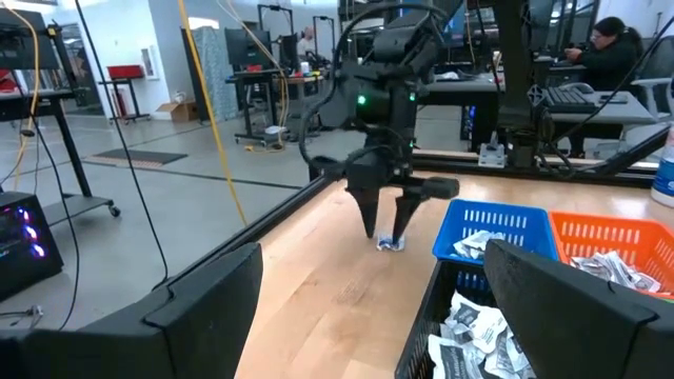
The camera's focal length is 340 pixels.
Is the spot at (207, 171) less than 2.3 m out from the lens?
No

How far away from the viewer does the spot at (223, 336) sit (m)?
0.080 m

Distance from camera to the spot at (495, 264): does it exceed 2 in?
Yes

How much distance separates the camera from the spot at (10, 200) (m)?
1.619 m

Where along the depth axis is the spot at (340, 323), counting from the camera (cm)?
34.6 cm

